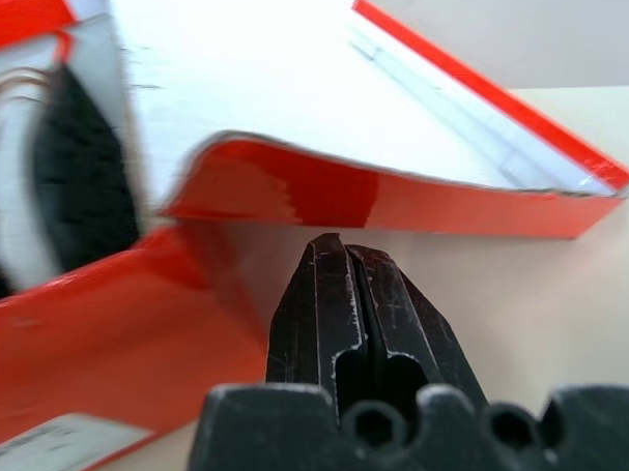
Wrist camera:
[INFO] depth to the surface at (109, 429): 99 millimeters
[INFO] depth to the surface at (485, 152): 151 millimeters
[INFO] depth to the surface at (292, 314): 66 millimeters
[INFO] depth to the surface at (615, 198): 129 millimeters
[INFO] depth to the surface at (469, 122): 157 millimeters
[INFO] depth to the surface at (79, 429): 92 millimeters
